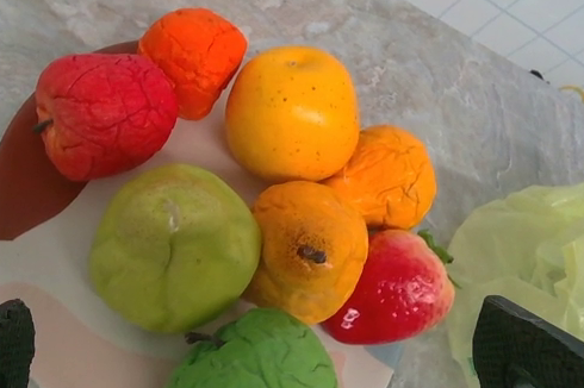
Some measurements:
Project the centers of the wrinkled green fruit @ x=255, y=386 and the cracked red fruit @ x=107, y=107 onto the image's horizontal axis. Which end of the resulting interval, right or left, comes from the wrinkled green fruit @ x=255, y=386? Right.
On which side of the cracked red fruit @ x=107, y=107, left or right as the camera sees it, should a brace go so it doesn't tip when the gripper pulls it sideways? Right.
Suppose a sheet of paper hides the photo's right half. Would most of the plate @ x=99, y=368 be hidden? No.
